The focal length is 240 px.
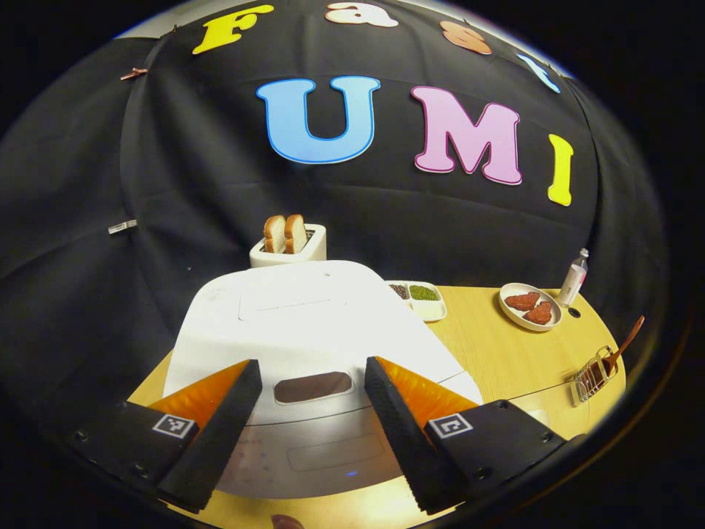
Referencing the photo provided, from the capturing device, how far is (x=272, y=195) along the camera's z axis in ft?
1.93

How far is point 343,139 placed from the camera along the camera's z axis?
1.697 feet

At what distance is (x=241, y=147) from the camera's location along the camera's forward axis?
51.0cm

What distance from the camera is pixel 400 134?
50.9cm

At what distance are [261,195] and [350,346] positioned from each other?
55.1 cm

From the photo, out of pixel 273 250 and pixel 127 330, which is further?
pixel 127 330

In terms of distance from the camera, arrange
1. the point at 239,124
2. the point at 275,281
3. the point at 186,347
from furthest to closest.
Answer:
the point at 239,124, the point at 275,281, the point at 186,347

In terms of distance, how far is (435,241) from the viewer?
0.64m

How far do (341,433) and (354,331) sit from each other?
106mm

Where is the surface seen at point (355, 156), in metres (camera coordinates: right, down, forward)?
(0.017, -0.309, 0.537)

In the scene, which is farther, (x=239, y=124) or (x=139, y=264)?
(x=139, y=264)

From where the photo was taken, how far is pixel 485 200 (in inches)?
22.76

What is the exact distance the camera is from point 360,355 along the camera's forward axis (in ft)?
0.59

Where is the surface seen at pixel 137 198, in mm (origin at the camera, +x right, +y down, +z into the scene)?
(-681, -257, 493)

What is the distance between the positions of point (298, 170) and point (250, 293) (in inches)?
17.45

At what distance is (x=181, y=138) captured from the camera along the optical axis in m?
0.46

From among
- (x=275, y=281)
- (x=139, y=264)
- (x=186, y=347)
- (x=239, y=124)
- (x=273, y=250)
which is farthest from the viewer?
(x=139, y=264)

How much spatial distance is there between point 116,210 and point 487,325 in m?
1.11

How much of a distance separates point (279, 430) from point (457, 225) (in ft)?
2.16

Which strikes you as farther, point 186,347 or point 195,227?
point 195,227

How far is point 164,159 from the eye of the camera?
480 millimetres

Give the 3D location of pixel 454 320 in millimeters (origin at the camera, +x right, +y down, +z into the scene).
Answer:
(243, 144, 497)

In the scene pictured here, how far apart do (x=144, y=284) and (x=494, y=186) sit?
3.887ft
